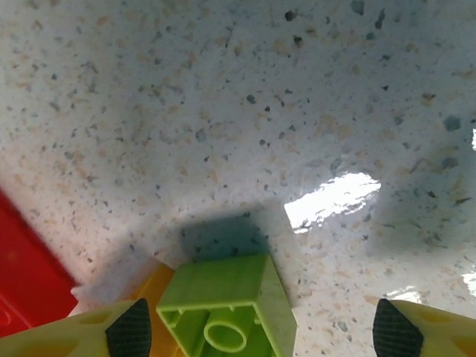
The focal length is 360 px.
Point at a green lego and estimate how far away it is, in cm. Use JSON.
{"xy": [225, 310], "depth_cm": 10.3}
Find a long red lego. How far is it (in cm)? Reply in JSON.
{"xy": [16, 287], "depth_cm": 12.2}
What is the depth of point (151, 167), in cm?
10.7
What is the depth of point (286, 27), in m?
0.08
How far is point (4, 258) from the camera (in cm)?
12.1
